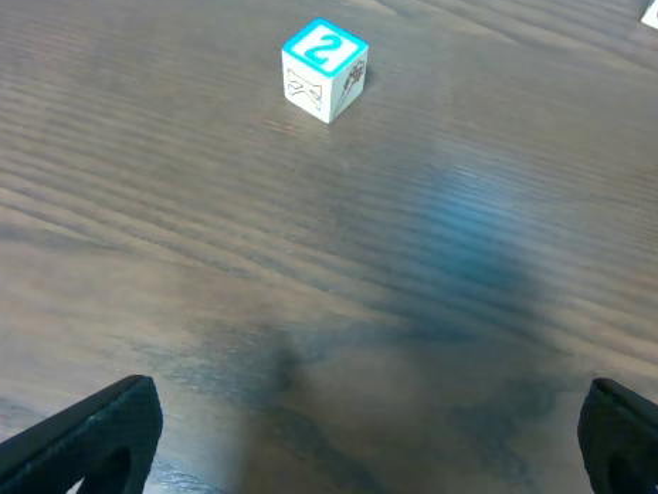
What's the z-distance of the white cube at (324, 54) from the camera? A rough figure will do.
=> around 21 cm
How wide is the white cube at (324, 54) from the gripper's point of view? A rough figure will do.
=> around 4 cm
